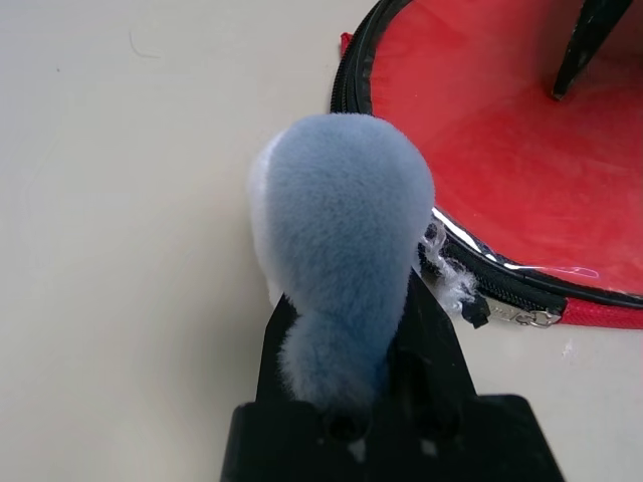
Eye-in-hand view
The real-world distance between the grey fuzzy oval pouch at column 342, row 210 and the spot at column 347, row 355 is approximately 2.9 centimetres.
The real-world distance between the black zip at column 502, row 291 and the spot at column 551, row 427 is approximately 5.2 centimetres.
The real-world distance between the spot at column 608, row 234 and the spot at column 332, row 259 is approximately 11.6 centimetres.
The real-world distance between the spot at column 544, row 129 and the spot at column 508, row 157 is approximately 2.3 centimetres.
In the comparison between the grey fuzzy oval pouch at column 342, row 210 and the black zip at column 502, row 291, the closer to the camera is the grey fuzzy oval pouch.
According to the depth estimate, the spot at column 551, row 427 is 13.7 centimetres from the camera.
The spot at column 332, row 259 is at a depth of 7.7 centimetres.
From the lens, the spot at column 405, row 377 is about 7.2 centimetres away.
